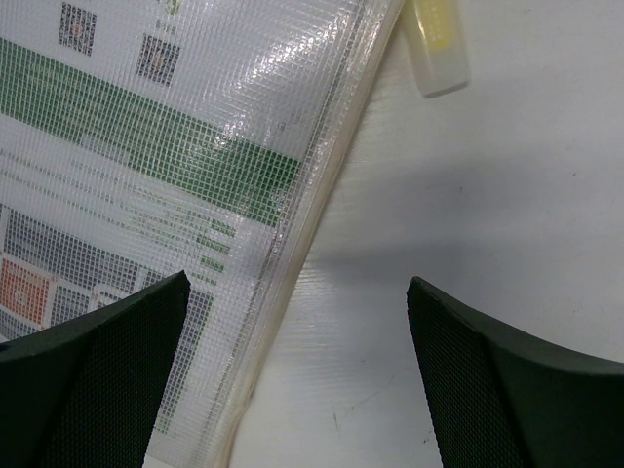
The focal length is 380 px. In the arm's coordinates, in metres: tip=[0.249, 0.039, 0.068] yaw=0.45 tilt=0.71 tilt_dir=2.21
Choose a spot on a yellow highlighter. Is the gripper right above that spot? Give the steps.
Yellow highlighter: at (430, 21)
Going straight down, the gripper lands at: (318, 248)
Gap right in the picture ≈ 0.050 m
Gap up in the picture ≈ 0.109 m
Picture right, in the arm's axes = (cos(yaw), sin(yaw)) = (cos(0.45), sin(0.45)) = (0.900, 0.435)
Picture up, in the arm's axes = (-sin(yaw), cos(yaw)) = (-0.435, 0.900)
Move = gap right × picture right + gap up × picture up = 0.050 × (0.900, 0.435) + 0.109 × (-0.435, 0.900) = (-0.002, 0.120) m
Target = tip + move = (0.249, 0.039) + (-0.002, 0.120) = (0.247, 0.159) m
Distance to move = √((-0.002)² + 0.120²) = 0.120 m
Lined up (within 0.02 m)? 0.120 ≥ 0.02, so no
